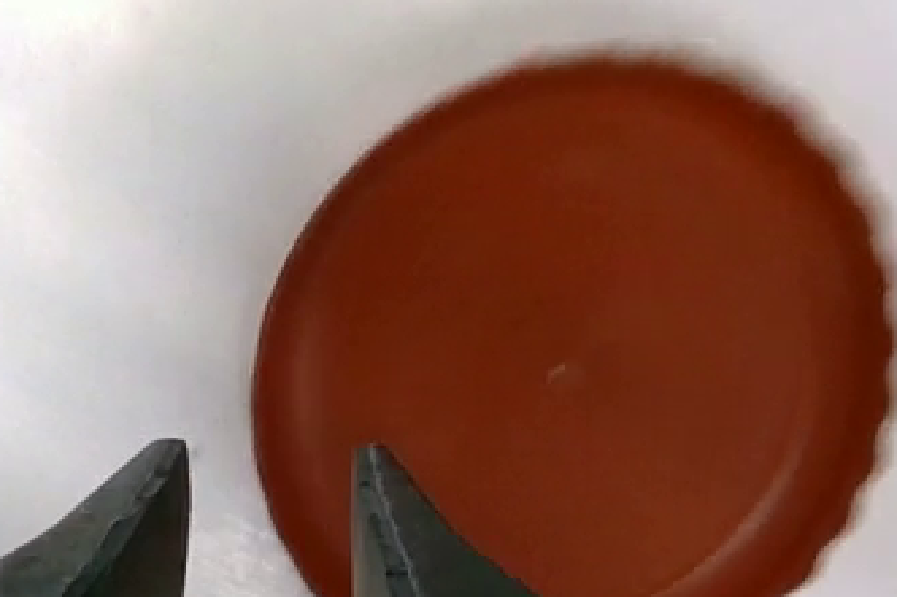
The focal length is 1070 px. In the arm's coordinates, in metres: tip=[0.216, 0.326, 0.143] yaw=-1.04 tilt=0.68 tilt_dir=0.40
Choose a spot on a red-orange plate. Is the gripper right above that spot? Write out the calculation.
Red-orange plate: pixel (593, 293)
Where the gripper would land: (234, 311)
Error right in the picture ≈ 0.095 m
Error up in the picture ≈ 0.003 m
Picture right, in the arm's axes = (cos(yaw), sin(yaw)) = (cos(-1.04), sin(-1.04)) = (0.506, -0.862)
Picture up, in the arm's axes = (-sin(yaw), cos(yaw)) = (0.862, 0.506)
Move = error right × picture right + error up × picture up = 0.095 × (0.506, -0.862) + 0.003 × (0.862, 0.506) = (0.051, -0.080) m
Goal = tip + move = (0.216, 0.326) + (0.051, -0.080) = (0.267, 0.246) m
Length of the move = √(0.051² + (-0.080)²) = 0.095 m
Lined up (within 0.02 m)? 0.095 ≥ 0.02, so no
